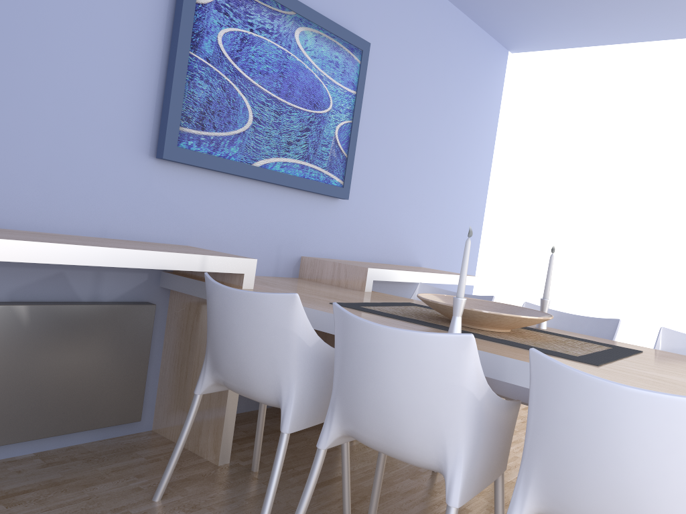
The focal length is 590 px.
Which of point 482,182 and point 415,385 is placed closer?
point 415,385

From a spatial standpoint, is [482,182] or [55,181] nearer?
[55,181]

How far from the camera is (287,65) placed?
9.57ft

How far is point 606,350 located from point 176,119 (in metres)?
1.87

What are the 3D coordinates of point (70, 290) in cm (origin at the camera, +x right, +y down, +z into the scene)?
(-105, 13, 228)

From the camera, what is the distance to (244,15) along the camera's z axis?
8.77 feet

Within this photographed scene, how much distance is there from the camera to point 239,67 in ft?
8.82

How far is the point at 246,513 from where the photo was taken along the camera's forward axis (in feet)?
6.63

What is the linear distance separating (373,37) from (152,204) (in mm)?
1776

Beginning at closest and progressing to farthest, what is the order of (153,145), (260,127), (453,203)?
1. (153,145)
2. (260,127)
3. (453,203)

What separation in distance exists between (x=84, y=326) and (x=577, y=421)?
1.80 meters

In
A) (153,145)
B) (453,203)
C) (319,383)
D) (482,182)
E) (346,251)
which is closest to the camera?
(319,383)

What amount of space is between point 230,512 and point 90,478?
1.74 feet

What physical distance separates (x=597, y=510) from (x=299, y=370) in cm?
90

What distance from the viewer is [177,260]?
210 centimetres

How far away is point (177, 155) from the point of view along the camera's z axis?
249 cm

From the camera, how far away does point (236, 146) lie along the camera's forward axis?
274 cm

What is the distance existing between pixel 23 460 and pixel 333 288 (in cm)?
150

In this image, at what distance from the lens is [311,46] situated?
3030 millimetres

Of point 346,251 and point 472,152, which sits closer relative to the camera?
point 346,251

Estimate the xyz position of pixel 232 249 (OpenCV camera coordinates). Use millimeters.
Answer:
(-536, -37, 2888)

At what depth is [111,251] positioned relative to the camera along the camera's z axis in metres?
1.90

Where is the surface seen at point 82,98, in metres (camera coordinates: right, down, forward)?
(-0.97, -0.59, 2.22)
